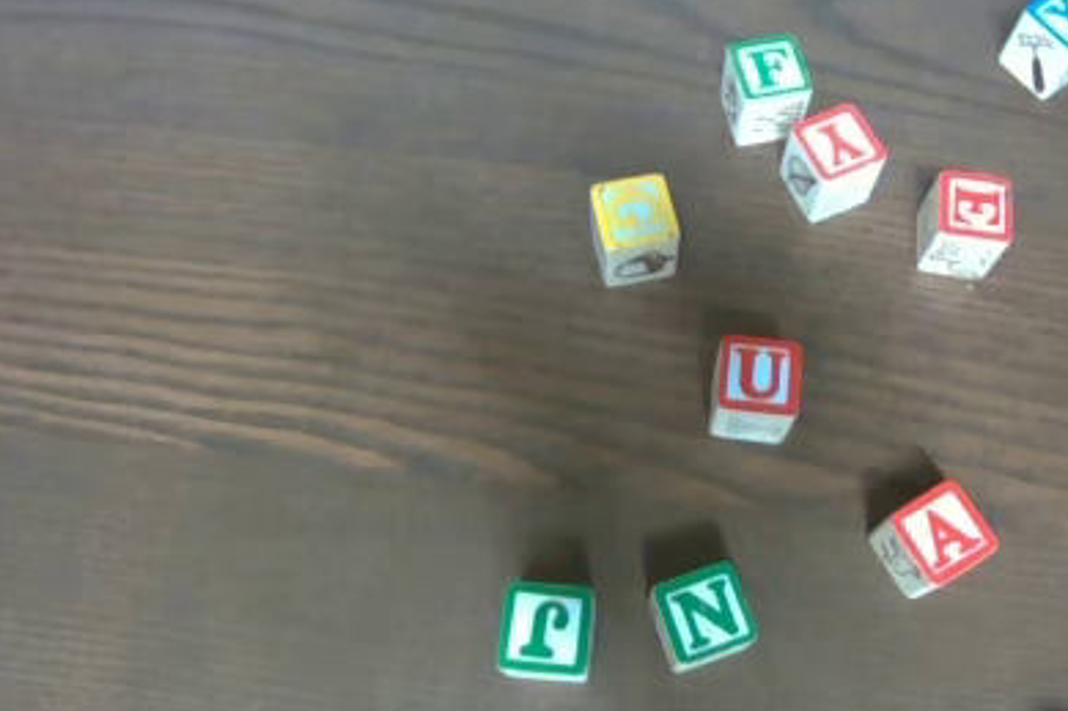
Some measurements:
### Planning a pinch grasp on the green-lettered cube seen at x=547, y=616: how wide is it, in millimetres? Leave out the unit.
31

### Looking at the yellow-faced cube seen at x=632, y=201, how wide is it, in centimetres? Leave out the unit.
3.3

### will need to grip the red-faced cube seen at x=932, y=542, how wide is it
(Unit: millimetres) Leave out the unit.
40

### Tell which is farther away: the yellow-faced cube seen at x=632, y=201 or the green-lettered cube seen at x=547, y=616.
yellow-faced cube

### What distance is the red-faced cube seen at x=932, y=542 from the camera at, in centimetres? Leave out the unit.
31.7

